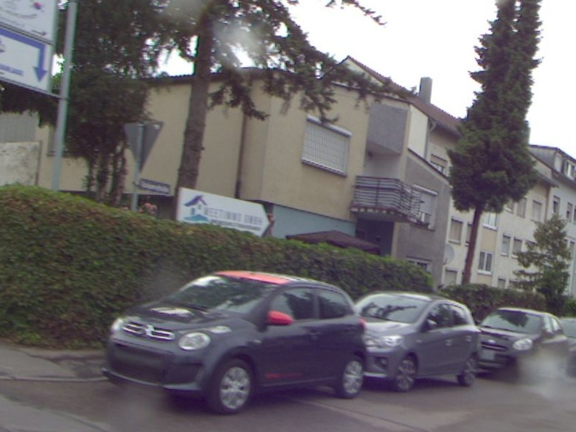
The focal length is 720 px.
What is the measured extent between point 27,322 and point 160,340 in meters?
3.20

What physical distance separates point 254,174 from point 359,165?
4.50m

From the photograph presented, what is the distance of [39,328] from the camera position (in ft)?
32.2

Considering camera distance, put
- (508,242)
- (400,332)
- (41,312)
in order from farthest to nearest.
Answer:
(508,242) → (400,332) → (41,312)

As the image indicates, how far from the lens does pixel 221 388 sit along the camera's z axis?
23.7 ft

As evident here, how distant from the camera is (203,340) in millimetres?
7368

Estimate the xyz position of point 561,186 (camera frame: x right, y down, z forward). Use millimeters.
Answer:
(19830, -2161, 50354)

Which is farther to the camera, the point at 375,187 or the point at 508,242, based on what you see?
the point at 508,242

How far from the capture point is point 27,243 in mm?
9668

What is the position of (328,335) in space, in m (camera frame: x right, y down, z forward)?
(0.52, 1.43, 8.86)

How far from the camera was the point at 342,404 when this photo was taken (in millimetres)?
8607

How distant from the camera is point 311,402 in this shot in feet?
27.8

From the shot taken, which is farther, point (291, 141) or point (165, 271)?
point (291, 141)

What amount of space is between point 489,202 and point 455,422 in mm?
13864

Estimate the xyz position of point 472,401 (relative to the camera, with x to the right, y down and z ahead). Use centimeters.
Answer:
(273, 264, 1017)

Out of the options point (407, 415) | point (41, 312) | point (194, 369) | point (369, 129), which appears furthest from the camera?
point (369, 129)

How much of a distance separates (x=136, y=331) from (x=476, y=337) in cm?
703

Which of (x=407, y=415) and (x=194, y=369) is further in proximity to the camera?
(x=407, y=415)

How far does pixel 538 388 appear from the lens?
13168 mm

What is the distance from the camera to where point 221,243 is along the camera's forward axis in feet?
37.4

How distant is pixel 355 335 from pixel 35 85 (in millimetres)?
5354

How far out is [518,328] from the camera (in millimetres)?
16155

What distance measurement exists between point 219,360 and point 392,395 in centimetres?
338
